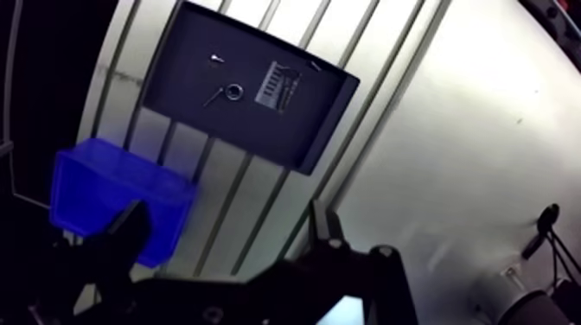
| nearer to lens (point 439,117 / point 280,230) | Point 439,117 |
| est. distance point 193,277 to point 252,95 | 28 centimetres |
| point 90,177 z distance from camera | 39 centimetres |
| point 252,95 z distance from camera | 37 centimetres |
